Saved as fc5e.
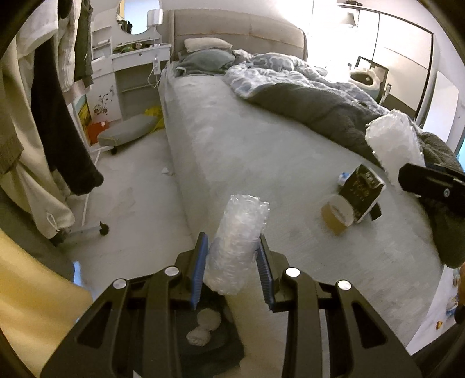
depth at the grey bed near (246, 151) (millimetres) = 327
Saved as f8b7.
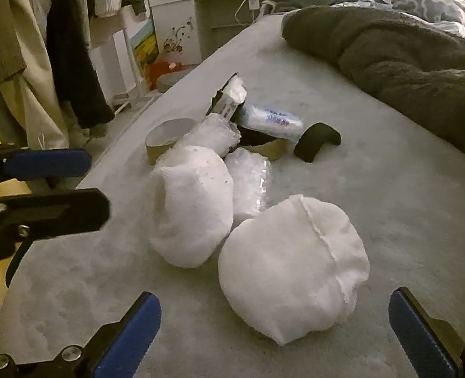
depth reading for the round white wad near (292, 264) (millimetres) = 128
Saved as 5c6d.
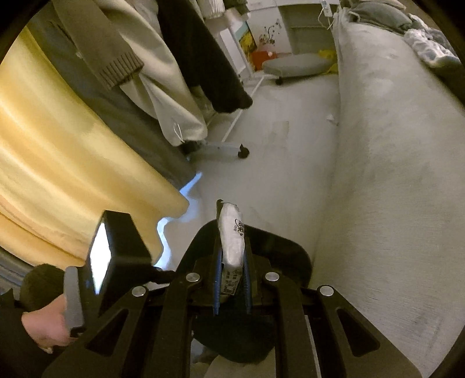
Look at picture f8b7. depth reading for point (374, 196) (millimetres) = 196
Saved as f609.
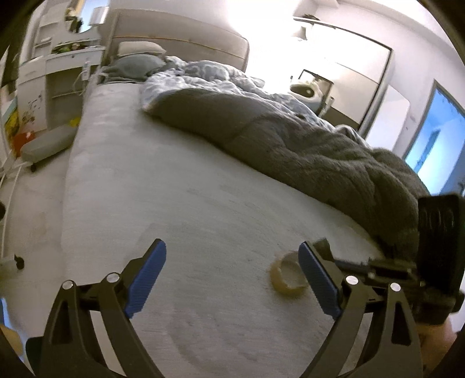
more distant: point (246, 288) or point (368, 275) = point (246, 288)
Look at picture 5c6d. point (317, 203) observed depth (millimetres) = 542
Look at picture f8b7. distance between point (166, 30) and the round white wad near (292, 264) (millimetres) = 1871
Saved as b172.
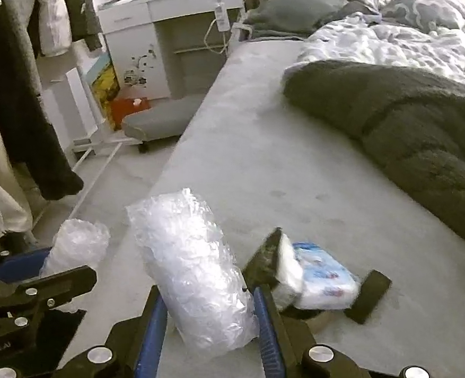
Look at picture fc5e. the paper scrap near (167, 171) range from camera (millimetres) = 914
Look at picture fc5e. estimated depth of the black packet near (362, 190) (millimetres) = 208
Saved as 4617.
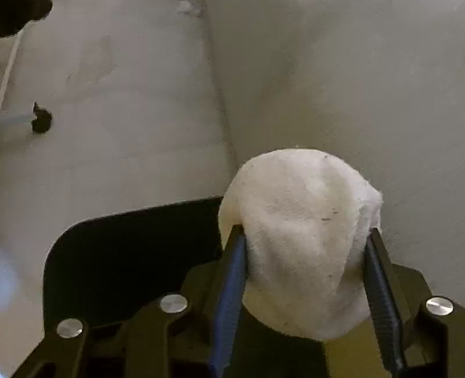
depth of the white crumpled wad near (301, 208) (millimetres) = 113
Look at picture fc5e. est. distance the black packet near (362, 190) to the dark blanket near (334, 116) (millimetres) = 253
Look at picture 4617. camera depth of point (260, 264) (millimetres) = 115
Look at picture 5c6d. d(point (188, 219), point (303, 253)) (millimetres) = 558
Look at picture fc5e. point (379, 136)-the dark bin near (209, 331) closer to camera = point (379, 136)
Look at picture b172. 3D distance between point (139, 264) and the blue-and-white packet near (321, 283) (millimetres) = 184
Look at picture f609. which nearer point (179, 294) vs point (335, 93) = point (179, 294)
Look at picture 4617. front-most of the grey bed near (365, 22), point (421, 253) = point (421, 253)
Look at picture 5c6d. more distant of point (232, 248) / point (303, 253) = point (303, 253)
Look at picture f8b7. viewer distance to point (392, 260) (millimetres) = 151
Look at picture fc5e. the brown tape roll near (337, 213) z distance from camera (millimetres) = 201
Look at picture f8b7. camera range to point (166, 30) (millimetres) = 1613
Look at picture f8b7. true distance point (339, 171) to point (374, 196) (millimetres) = 39
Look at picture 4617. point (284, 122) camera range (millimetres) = 245
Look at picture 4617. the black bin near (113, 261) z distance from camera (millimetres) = 289
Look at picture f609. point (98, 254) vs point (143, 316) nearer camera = point (143, 316)
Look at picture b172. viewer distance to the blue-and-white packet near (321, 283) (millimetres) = 215
